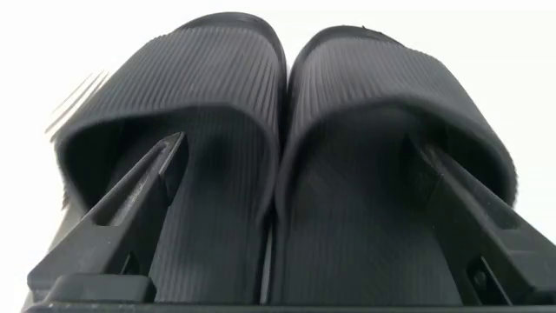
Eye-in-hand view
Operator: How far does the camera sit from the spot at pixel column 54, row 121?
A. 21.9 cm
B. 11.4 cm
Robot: A
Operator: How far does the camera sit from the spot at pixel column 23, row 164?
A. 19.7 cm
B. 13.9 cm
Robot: A
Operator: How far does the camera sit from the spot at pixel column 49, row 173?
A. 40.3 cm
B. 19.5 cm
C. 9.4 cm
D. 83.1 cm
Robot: B
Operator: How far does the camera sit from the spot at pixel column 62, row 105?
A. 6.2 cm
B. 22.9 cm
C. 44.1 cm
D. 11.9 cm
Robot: B
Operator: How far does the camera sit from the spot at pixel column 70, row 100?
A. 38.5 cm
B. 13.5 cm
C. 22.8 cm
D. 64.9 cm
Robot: C
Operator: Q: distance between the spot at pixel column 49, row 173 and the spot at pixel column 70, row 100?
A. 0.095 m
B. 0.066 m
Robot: B
